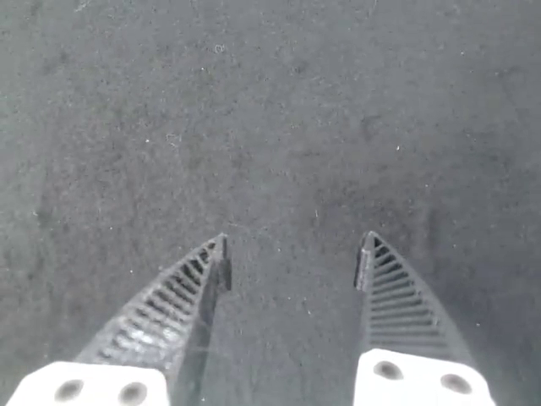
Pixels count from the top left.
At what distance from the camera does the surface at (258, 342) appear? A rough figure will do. ~0.17 m.
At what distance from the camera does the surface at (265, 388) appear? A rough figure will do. ~0.16 m.
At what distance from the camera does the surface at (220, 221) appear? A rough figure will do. ~0.18 m.
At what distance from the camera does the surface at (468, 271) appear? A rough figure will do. ~0.16 m.
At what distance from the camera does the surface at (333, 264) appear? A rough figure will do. ~0.17 m.
